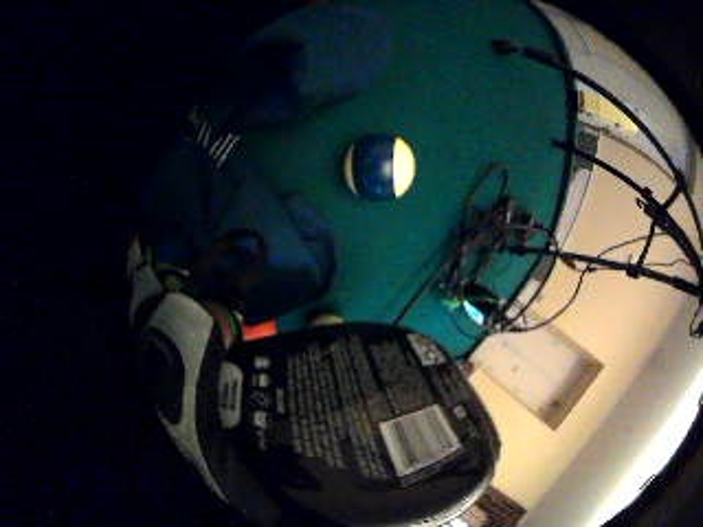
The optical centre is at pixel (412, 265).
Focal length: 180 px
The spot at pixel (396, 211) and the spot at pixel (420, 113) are 11.7 cm apart.
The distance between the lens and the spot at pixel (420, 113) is 14.5 cm.
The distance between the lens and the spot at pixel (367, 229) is 18.8 cm.
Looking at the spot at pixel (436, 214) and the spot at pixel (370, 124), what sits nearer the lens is the spot at pixel (370, 124).
